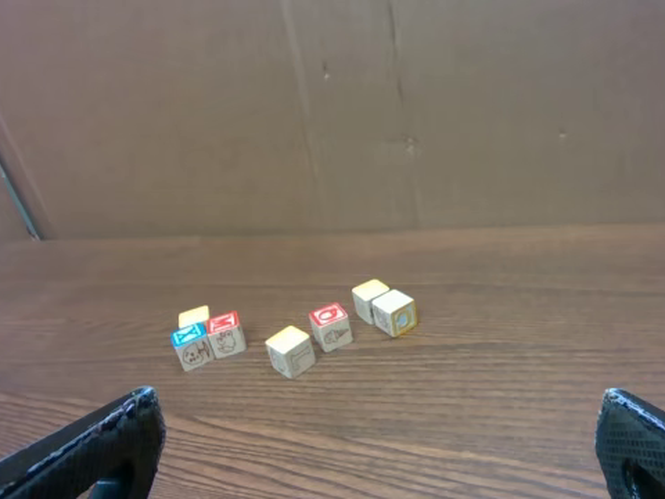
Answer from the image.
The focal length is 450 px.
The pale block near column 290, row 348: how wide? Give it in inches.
1.5 inches, roughly.
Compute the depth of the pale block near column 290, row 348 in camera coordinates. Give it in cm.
38.9 centimetres from the camera.
